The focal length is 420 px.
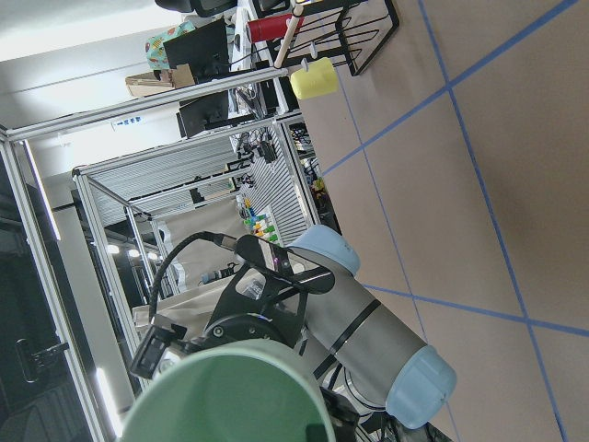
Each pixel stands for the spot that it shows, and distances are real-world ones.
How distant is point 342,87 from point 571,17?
0.659 meters

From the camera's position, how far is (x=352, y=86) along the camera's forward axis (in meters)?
1.019

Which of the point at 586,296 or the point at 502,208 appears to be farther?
the point at 502,208

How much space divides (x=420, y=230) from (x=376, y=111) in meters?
0.281

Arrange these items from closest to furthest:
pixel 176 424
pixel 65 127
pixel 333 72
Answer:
pixel 176 424 → pixel 333 72 → pixel 65 127

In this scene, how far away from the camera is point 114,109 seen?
4.488ft

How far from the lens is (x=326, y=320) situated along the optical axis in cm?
46.4

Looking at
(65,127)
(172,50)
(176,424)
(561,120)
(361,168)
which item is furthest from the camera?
(172,50)

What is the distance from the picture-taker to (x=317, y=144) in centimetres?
141.6

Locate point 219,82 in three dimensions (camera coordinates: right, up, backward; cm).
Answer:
(-24.9, 45.4, -140.6)

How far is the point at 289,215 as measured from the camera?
7.933 feet

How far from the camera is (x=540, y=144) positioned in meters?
0.550

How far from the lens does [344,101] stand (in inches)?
43.12

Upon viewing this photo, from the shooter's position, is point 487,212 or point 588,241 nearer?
point 588,241

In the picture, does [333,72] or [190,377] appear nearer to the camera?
[190,377]

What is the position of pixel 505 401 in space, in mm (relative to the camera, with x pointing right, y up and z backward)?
(410, -355, -823)

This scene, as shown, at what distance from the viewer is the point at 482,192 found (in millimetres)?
691

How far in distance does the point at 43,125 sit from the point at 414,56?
3.926 ft

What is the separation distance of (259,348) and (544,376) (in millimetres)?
678

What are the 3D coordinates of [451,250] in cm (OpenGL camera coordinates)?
(30.9, -6.2, -83.8)

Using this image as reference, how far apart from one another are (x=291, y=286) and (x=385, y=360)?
0.501ft

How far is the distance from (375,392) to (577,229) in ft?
1.091

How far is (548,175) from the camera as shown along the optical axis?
55.3cm
